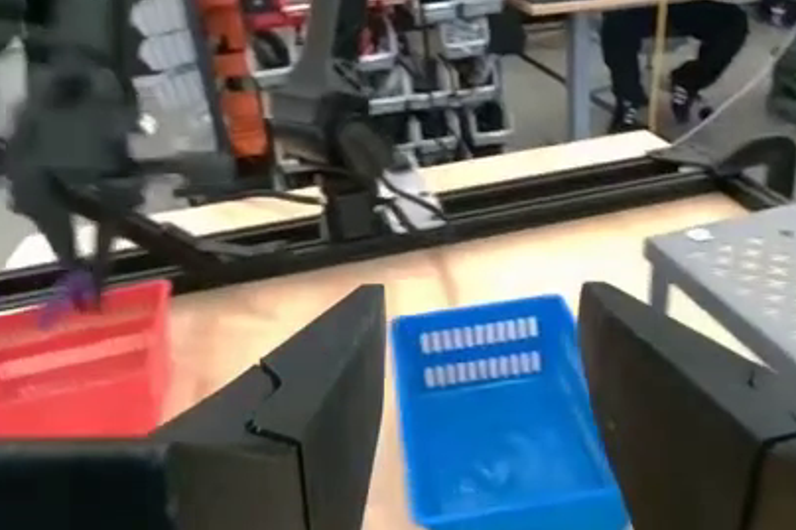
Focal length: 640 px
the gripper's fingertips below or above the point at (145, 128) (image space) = below
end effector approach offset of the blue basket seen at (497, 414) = 23.2 centimeters
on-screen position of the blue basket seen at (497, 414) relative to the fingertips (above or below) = below
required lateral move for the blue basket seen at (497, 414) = right
